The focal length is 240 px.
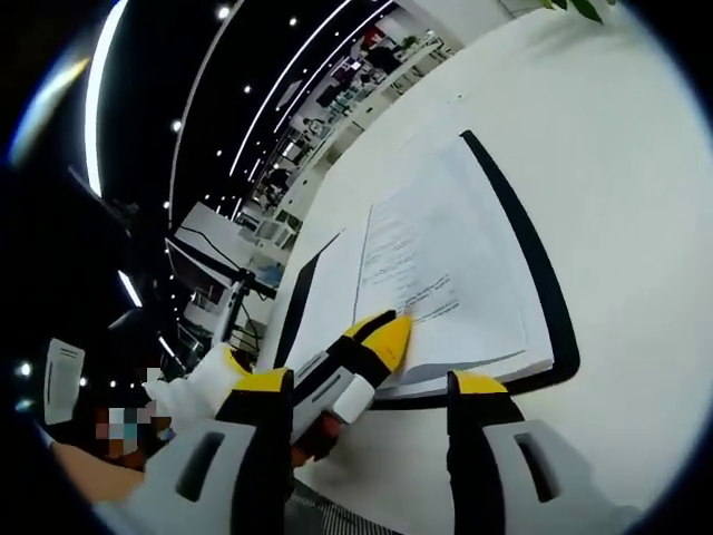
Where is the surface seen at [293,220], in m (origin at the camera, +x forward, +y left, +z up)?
(3.221, 1.043, 0.761)

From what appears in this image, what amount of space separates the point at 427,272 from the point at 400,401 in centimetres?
11.2

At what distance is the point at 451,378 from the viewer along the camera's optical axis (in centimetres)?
9.6

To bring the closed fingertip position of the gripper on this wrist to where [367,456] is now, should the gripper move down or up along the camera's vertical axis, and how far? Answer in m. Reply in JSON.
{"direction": "down", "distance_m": 0.096}

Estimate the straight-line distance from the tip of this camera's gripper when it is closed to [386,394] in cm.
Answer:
6.0

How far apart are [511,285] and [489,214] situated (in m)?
0.072

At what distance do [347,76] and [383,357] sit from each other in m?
5.309

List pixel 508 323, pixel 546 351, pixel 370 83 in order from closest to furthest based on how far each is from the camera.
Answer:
1. pixel 546 351
2. pixel 508 323
3. pixel 370 83

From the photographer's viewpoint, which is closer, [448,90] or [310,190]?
[448,90]

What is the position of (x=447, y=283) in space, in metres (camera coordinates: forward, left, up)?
(0.175, -0.063, -0.008)

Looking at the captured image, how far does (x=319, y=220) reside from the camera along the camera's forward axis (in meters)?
0.703

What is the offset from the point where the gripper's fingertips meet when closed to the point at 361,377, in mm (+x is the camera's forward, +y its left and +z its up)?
(16, 7, -6)

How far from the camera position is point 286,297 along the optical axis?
58.6cm

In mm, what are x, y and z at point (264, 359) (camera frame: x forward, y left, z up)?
(523, 254, -217)

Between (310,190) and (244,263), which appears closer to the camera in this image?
(310,190)

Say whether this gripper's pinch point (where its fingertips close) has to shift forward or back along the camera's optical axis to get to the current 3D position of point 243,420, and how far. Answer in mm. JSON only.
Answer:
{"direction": "back", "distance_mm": 63}

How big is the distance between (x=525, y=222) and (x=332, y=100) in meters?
5.896

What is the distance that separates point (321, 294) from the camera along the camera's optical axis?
38.9 centimetres

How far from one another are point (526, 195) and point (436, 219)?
9.6cm

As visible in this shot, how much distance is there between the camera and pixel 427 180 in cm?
27.8

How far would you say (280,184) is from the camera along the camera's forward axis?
14.803 ft

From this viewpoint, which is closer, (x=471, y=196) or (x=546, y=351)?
(x=546, y=351)

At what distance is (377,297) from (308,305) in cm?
21.8

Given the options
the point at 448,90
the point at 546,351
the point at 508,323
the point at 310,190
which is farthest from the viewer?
the point at 310,190

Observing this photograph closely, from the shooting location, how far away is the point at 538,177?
149 mm

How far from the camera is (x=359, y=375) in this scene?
0.143 metres

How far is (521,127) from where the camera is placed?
0.598ft
